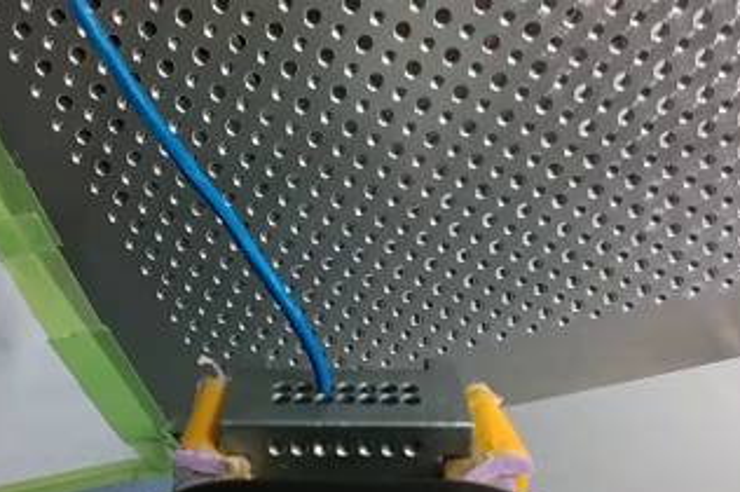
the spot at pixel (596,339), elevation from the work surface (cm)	0
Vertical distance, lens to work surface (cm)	36
